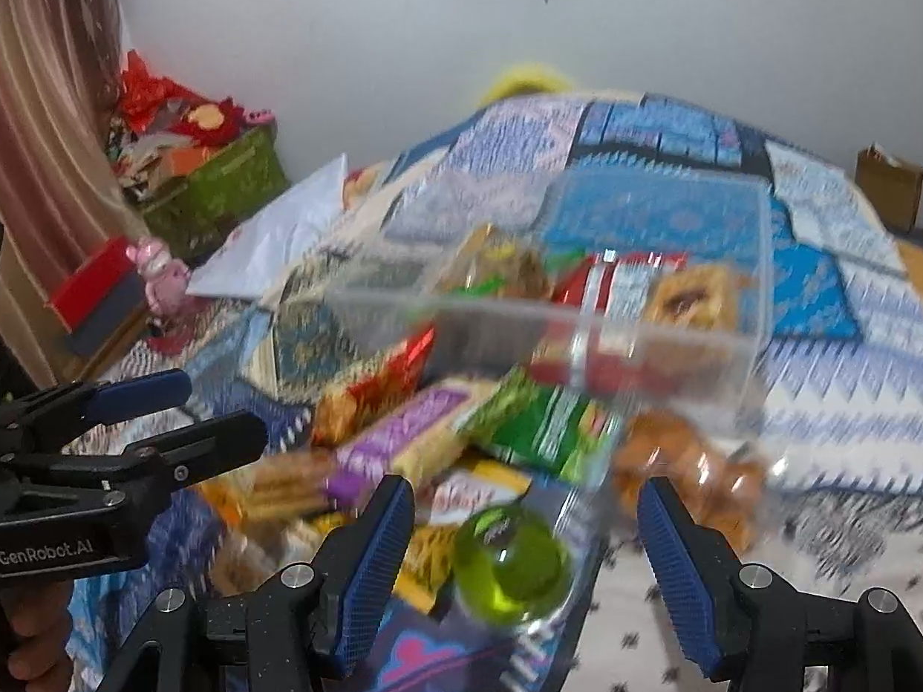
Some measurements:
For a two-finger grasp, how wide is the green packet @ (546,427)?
approximately 60 millimeters
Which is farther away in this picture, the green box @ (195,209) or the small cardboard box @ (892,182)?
the green box
